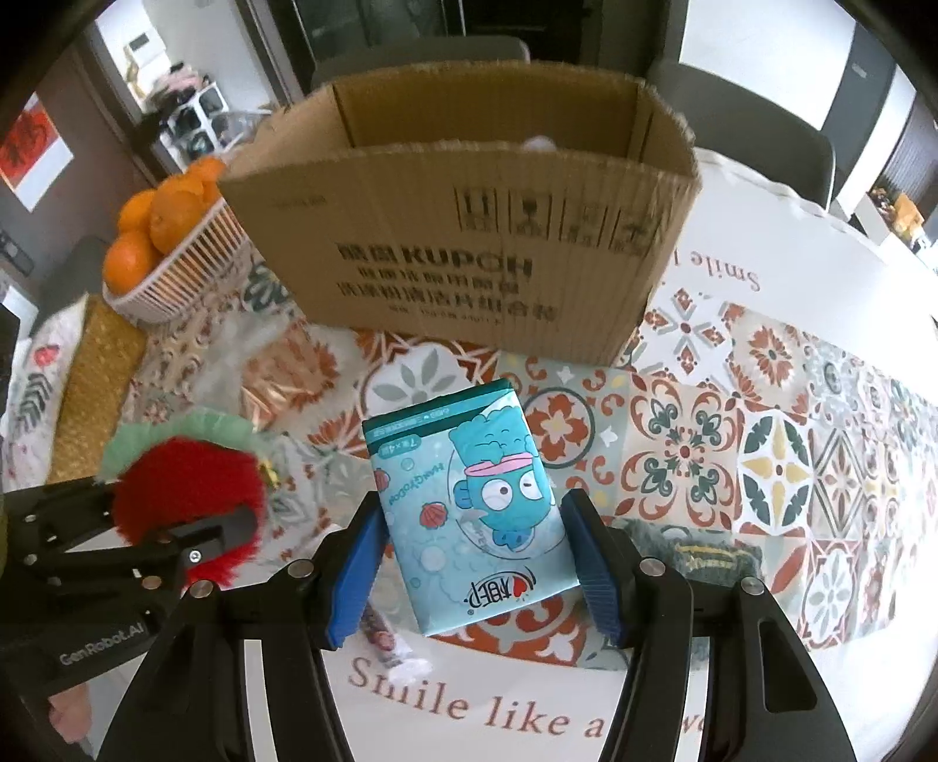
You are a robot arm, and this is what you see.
Who is nearer to the camera, the tile-patterned cloth or the open cardboard box? the open cardboard box
What's the depth to the tissue pack? 9.9cm
Looking at the tissue pack, how wide is it? 4.9cm
